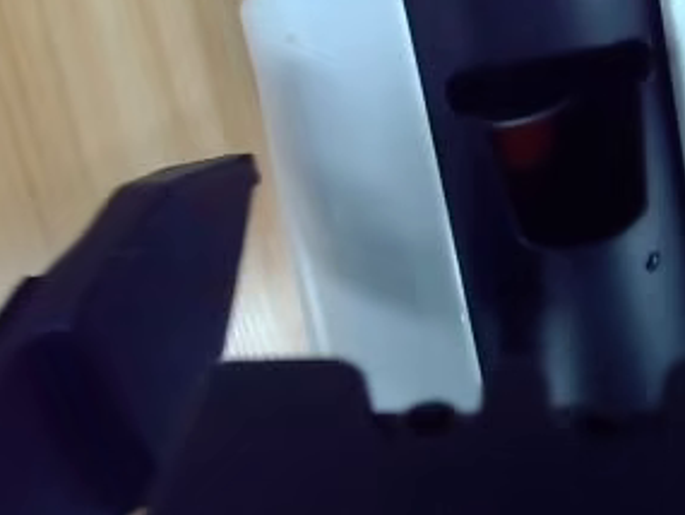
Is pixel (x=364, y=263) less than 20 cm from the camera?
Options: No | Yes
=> Yes
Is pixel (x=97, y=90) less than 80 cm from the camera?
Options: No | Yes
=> Yes
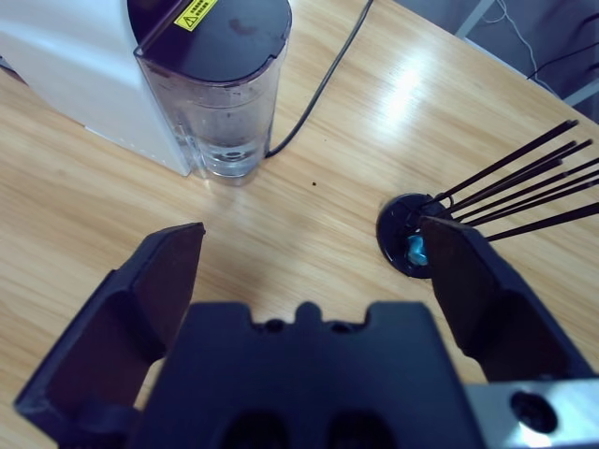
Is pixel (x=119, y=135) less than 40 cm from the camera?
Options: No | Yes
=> Yes
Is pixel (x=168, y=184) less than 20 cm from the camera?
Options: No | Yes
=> No
